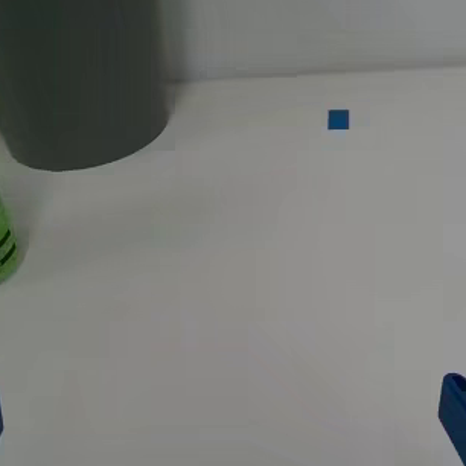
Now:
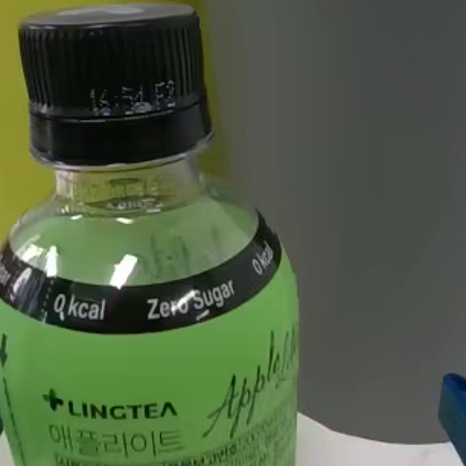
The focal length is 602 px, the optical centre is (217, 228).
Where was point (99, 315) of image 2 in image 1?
out of view
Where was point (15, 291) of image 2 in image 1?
out of view
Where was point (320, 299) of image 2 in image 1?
[16, 93]
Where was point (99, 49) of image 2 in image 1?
out of view
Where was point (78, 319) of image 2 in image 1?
out of view
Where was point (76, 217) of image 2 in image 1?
out of view
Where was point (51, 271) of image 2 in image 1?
out of view
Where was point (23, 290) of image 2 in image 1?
out of view
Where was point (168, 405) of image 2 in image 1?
out of view
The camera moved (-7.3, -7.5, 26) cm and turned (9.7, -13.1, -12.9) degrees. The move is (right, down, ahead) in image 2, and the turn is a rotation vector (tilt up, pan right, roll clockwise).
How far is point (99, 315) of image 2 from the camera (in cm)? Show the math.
In image 1: out of view, so can't triangulate
Depth by eye: about 9.5 cm
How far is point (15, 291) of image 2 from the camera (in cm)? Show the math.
In image 1: out of view, so can't triangulate
Depth by eye: about 10.1 cm
